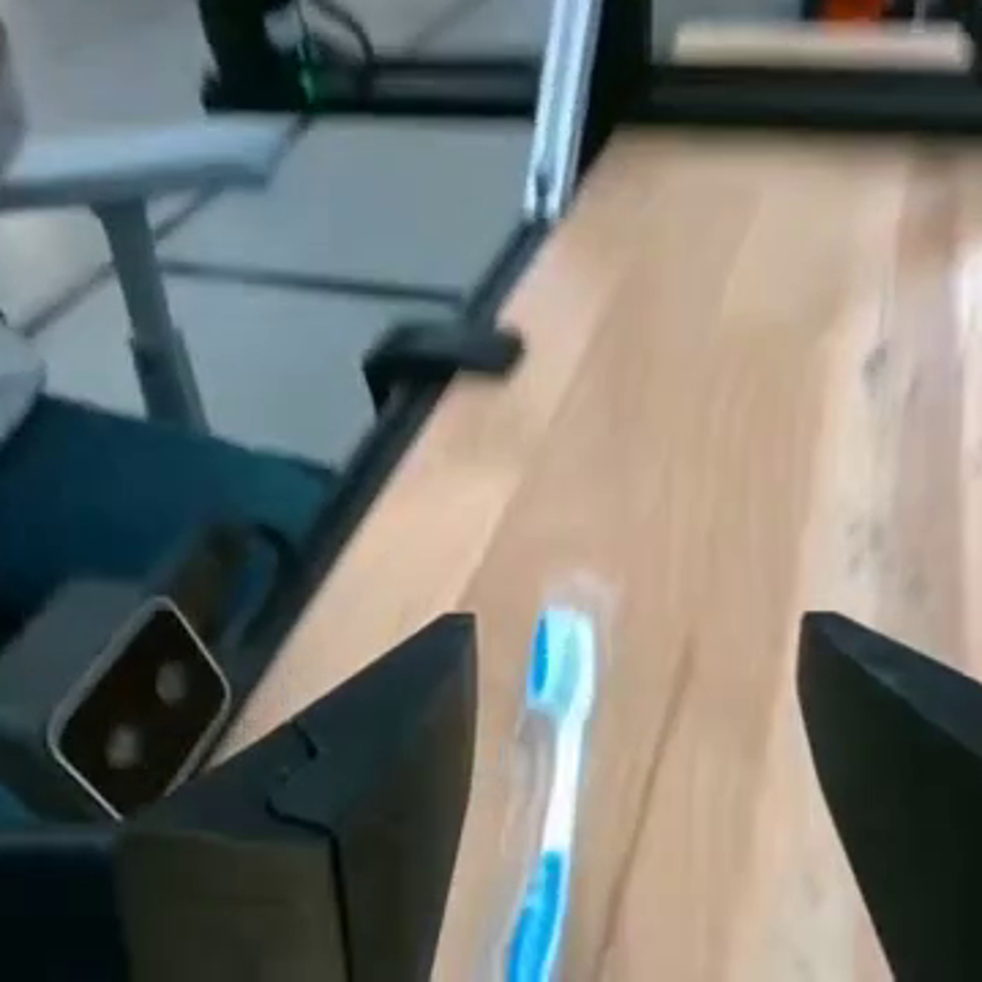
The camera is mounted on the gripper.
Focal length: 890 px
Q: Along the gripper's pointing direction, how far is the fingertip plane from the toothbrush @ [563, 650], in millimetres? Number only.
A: 109
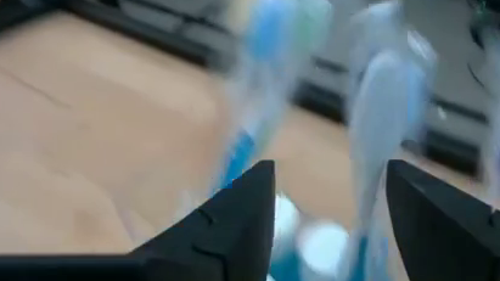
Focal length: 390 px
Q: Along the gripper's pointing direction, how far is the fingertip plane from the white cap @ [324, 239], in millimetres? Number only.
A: 36
